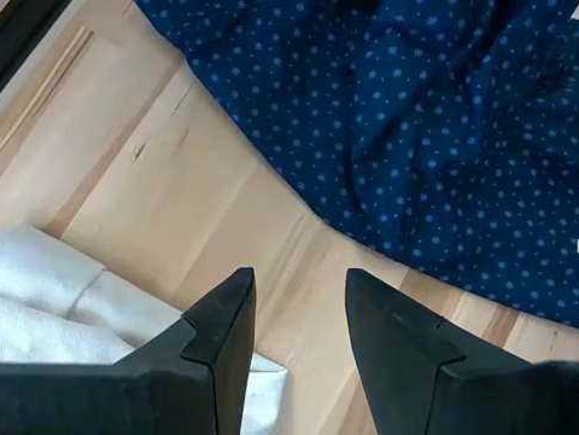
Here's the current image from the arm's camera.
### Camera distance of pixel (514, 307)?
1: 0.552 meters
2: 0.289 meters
2

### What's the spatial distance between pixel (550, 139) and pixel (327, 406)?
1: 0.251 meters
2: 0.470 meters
1

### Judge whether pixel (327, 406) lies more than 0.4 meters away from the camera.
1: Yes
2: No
2

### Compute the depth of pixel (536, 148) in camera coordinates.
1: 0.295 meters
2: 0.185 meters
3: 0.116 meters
1

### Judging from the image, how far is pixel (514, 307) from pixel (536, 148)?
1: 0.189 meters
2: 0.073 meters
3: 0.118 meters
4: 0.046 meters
3

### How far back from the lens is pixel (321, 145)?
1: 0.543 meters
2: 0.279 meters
2

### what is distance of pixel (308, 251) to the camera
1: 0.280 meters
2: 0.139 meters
1

